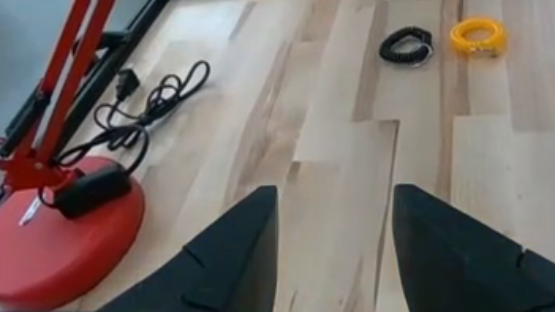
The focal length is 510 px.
how far away is the spot at pixel <286, 163> from the camera in this shot
Answer in cm.
Answer: ~44 centimetres
Depth reading at the spot at pixel <473, 34> (cm)?
Answer: ~48 centimetres
Based on this photo, what's the distance between the spot at pixel <473, 34> and the spot at pixel <324, 35> (cm)?
Answer: ~16 centimetres
Depth to the spot at pixel <538, 16>, please. Answer in cm.
Answer: ~47 centimetres
For this image, is the camera closer to the spot at pixel <32, 211> or not, when compared with the spot at pixel <547, 167>? True or false?
Answer: false
I wonder if the spot at pixel <206, 171> is further away from the camera than the spot at pixel <324, 35>. True or false?
Answer: false
Give the 3D distance separating the spot at pixel <206, 171> and the spot at pixel <286, 163>. Answer in cm.
Answer: ~8 centimetres
